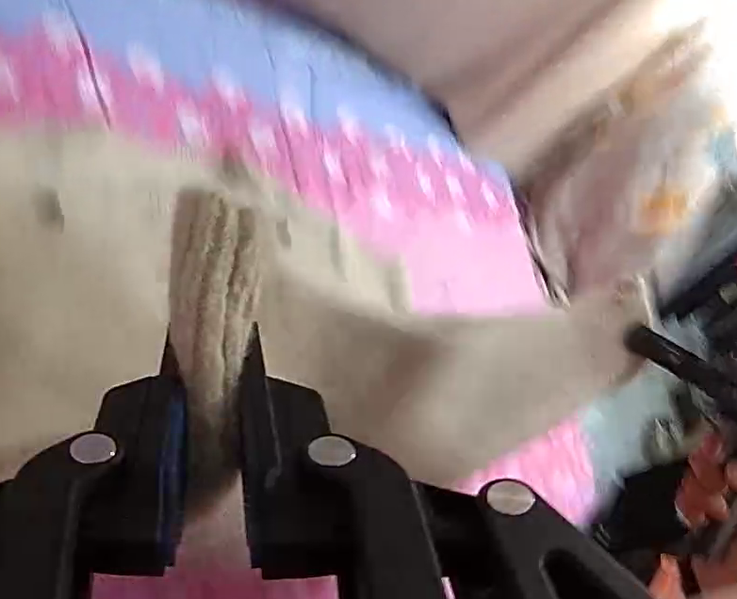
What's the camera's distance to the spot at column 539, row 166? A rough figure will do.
Roughly 41 in.
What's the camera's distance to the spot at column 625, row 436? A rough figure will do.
Roughly 124 in.
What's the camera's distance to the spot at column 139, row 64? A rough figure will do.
Roughly 19 in.
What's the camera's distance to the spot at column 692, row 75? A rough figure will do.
Roughly 34 in.
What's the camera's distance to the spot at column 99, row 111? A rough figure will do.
Roughly 16 in.
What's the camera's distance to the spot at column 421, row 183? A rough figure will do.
Roughly 31 in.
